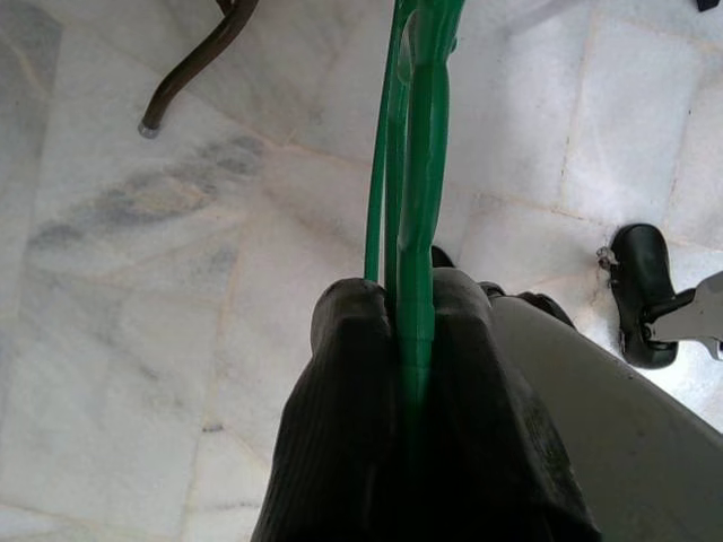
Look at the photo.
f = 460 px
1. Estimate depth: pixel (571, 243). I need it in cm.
60.4
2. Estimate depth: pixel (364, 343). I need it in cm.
6.4
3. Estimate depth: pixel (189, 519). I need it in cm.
68.4
